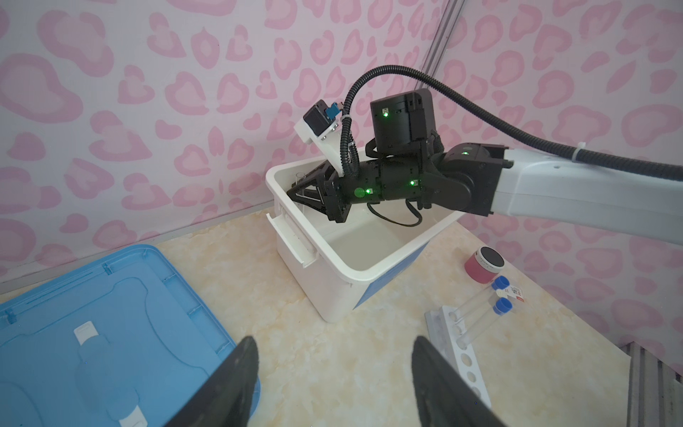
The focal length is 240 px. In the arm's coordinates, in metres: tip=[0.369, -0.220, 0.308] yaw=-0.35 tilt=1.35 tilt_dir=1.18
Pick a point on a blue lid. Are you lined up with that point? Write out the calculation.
Blue lid: at (115, 341)
Spot straight below the gripper: below the picture
Gap right in the picture ≈ -0.236 m
Gap up in the picture ≈ 0.108 m
Picture right, in the arm's axes = (cos(yaw), sin(yaw)) = (cos(-0.35), sin(-0.35)) = (0.939, -0.343)
Picture up, in the arm's axes = (-sin(yaw), cos(yaw)) = (0.343, 0.939)
Move = gap right * picture right + gap up * picture up = -0.236 * (0.939, -0.343) + 0.108 * (0.343, 0.939) = (-0.185, 0.182) m
New position = tip + move = (0.369, -0.220) + (-0.185, 0.182) = (0.184, -0.038) m
Length of the move = sqrt((-0.185)^2 + 0.182^2) = 0.260 m
Lined up (within 0.02 m)? 0.260 >= 0.02, so no
